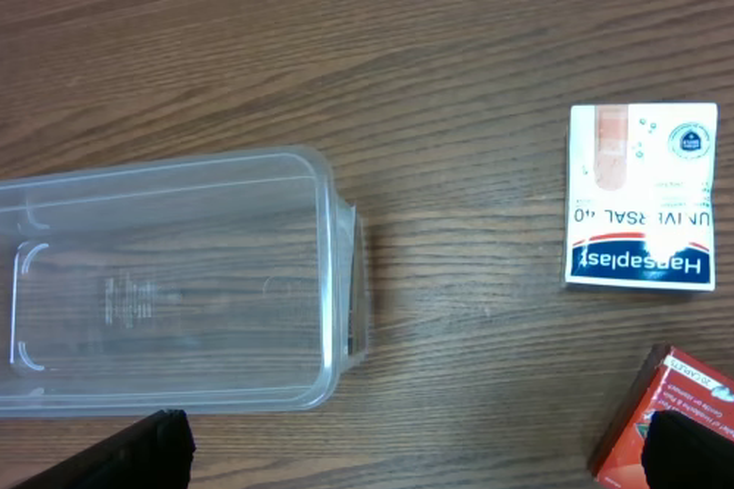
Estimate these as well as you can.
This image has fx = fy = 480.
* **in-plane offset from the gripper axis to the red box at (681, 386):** right by 0.147 metres, down by 0.098 metres
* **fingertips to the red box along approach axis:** 0.136 metres
